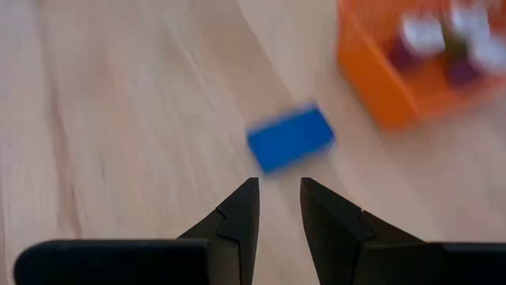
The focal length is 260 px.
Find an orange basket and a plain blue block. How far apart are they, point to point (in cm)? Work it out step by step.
Orange basket: at (406, 98), depth ≈ 16.4 cm
Plain blue block: at (290, 138), depth ≈ 19.5 cm
Offset in the image plane ≈ 7.5 cm
Depth offset = 19.5 - 16.4 = 3.1 cm
Total distance = √(offset in the image plane² + depth offset²) = √(7.5² + 3.1²) = 8.1 cm
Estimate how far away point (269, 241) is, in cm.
18.0
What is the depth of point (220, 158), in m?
0.20
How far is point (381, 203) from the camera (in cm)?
19.2
